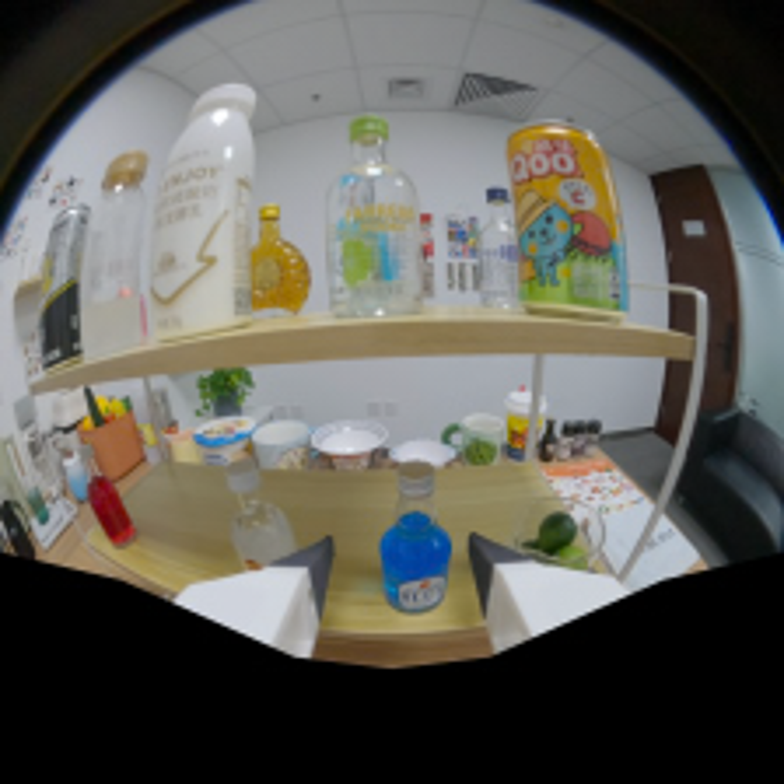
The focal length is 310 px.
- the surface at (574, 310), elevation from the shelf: 6.9 inches.
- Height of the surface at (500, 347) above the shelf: 6.4 inches.
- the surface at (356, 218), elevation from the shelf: 8.2 inches.
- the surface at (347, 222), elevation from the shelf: 8.2 inches.
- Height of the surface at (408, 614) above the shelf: 0.0 inches.
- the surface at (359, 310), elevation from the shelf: 6.8 inches.
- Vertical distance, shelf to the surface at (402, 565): 1.9 inches.
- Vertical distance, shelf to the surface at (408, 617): 0.0 inches.
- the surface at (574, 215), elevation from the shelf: 8.4 inches.
